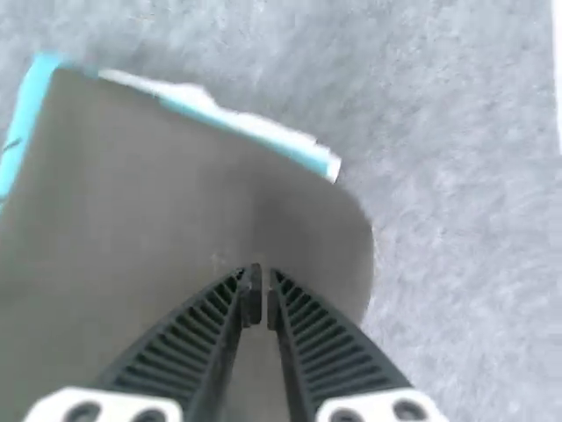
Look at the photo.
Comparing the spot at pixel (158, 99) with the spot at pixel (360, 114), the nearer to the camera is the spot at pixel (158, 99).
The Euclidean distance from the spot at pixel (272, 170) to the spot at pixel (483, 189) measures 18.5 centimetres.
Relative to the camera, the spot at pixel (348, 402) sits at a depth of 7.4 centimetres.
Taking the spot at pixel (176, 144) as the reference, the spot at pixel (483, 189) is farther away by 12.0 centimetres.
